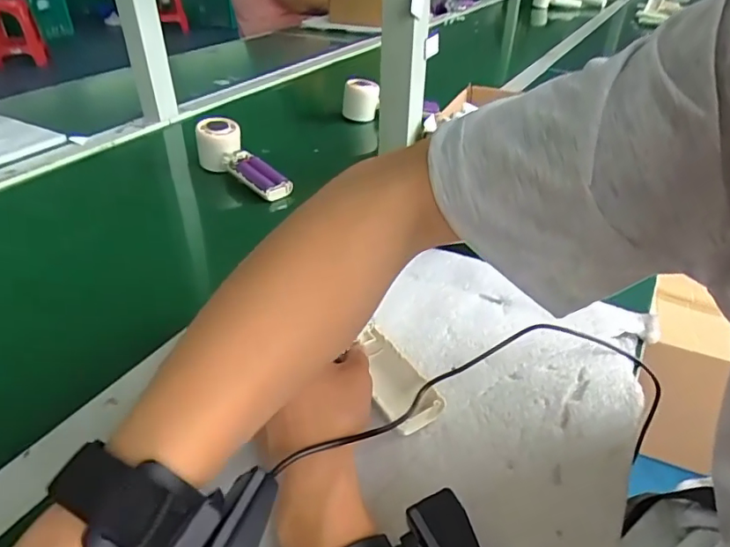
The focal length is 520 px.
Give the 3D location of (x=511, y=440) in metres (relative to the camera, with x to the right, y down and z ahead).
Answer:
(0.097, 0.111, 0.340)

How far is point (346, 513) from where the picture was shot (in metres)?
0.244

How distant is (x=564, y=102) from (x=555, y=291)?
11.4 cm

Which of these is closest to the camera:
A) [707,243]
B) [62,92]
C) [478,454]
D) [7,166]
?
[707,243]

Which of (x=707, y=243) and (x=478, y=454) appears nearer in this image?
(x=707, y=243)

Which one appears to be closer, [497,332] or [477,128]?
[477,128]

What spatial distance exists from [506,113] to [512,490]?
220 millimetres

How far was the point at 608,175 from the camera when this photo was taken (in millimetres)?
234

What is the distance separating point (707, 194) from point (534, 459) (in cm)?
18.8

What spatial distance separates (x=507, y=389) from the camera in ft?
1.235

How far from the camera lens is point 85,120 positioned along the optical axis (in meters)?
1.127

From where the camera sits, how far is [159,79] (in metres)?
0.829

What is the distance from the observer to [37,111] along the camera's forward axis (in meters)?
1.098

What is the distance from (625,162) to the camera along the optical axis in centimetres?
23.1

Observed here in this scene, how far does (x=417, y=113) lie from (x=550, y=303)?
383mm

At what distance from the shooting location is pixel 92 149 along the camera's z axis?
29.87 inches

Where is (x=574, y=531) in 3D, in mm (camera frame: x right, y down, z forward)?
(118, 146, 291)

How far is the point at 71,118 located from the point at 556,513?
1.208m

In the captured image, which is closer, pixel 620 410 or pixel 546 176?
pixel 546 176

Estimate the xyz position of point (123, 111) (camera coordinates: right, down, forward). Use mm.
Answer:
(-523, -351, 1117)

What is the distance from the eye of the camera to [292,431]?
0.277 metres

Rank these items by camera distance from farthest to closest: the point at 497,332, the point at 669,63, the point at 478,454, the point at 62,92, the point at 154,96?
the point at 62,92 → the point at 154,96 → the point at 497,332 → the point at 478,454 → the point at 669,63

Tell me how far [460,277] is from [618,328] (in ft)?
0.454
